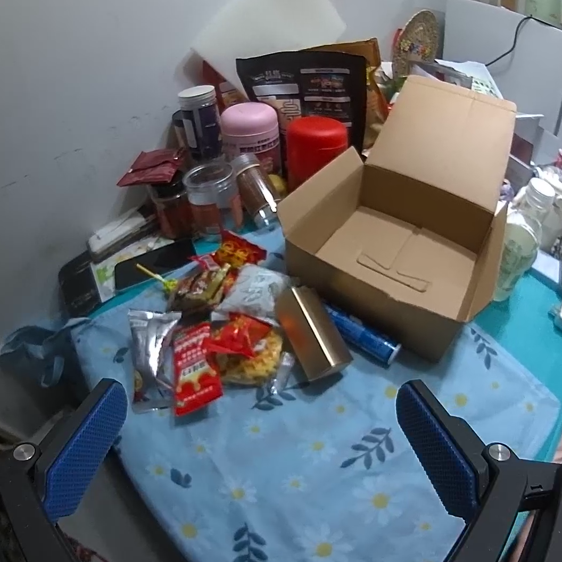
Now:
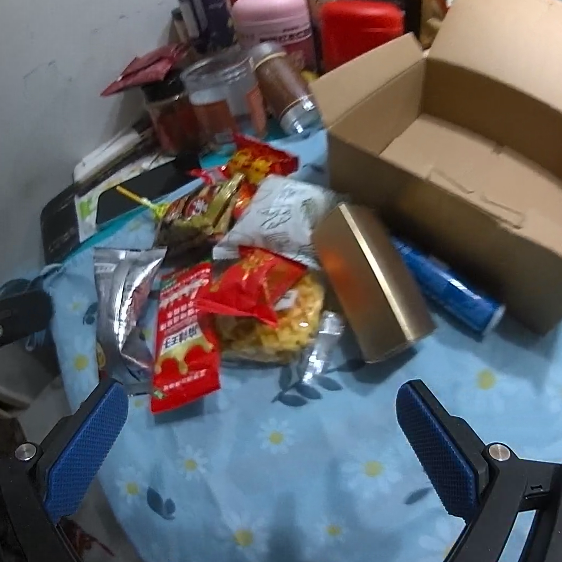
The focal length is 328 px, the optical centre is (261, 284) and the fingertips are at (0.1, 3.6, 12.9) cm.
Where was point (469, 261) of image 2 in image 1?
[376, 318]
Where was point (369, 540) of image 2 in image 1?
[318, 490]
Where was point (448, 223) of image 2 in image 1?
[361, 296]
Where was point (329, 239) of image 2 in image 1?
[285, 309]
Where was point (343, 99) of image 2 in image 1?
[296, 214]
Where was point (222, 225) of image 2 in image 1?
[217, 298]
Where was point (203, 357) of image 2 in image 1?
[210, 379]
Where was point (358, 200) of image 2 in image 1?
[304, 283]
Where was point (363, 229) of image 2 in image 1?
[305, 303]
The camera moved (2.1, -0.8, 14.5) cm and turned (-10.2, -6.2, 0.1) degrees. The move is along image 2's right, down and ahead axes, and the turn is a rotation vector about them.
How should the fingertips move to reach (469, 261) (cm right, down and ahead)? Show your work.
Match in image 1: (376, 318)
Lens distortion: too large to triangulate
Depth by eye ≈ 20.4 cm
Right of the camera ≈ 15.1 cm
Down from the camera ≈ -1.7 cm
Offset = (right, down, depth) − fingertips = (15.1, -1.7, 20.4) − (0.1, 3.6, 12.9) = (15.0, -5.3, 7.5) cm
Between the fingers? no
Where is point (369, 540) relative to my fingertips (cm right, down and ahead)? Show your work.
Match in image 1: (318, 490)
Lens distortion: too large to triangulate
Depth by eye ≈ 15.0 cm
Right of the camera ≈ 6.7 cm
Down from the camera ≈ 15.9 cm
Offset = (right, down, depth) − fingertips = (6.7, 15.9, 15.0) − (0.1, 3.6, 12.9) = (6.6, 12.3, 2.1) cm
Between the fingers? no
